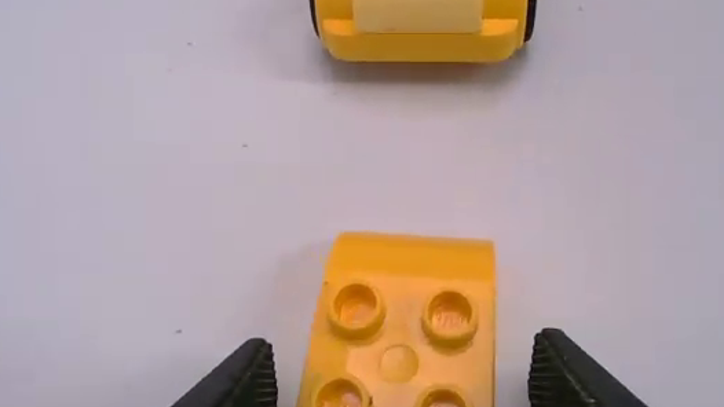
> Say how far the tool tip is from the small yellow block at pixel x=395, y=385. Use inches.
0.3 inches
